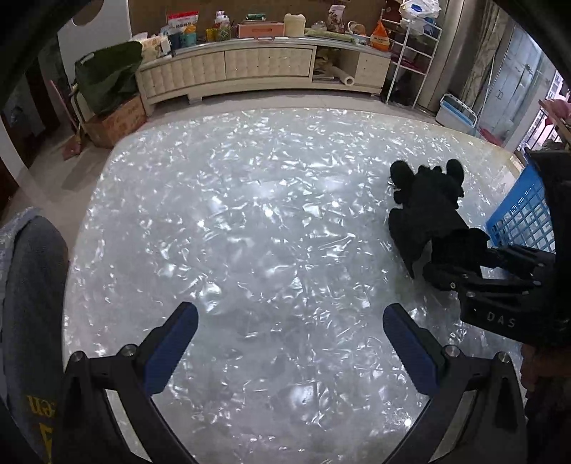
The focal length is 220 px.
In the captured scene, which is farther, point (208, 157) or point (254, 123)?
point (254, 123)

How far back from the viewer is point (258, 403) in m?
0.12

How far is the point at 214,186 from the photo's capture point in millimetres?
209

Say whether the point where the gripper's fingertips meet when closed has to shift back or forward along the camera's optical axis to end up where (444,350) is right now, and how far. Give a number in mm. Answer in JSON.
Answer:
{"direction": "back", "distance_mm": 71}

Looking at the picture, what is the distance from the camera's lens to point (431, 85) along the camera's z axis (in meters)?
1.16

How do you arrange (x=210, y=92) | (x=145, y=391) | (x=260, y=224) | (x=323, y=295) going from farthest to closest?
(x=210, y=92) > (x=260, y=224) > (x=323, y=295) > (x=145, y=391)

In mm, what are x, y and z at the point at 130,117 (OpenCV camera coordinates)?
(-935, -715, 886)

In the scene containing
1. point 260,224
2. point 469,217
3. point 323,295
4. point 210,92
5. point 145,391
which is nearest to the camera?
point 145,391

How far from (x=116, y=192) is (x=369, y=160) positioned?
31.5cm

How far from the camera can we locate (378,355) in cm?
13.9

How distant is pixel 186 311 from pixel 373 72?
175.1cm

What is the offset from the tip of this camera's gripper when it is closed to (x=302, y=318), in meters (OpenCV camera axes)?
(0.010, 0.023, 0.022)

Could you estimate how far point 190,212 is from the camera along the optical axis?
7.55 inches

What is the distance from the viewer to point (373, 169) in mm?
242

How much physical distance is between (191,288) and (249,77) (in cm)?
139.7

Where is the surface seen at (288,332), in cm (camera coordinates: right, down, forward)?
(0.0, 6.7, 14.6)

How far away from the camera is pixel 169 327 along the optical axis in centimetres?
7.9

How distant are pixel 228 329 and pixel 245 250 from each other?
0.215ft

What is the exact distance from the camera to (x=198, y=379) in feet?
0.40

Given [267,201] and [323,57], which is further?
[323,57]

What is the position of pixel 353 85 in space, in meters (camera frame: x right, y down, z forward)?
(0.465, -1.106, 1.239)

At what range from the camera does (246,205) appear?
20.0 centimetres

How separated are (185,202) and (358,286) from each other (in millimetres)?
177

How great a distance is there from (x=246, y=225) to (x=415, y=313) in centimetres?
16.7

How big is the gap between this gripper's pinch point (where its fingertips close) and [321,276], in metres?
0.05

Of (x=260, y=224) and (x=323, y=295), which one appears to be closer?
(x=323, y=295)

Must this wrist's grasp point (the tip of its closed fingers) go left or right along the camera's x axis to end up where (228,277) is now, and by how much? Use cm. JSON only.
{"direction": "left", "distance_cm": 4.6}
